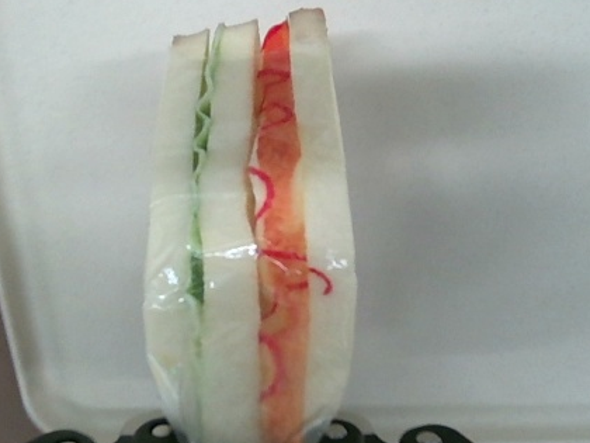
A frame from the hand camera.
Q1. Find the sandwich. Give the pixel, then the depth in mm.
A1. [252, 276], 128 mm

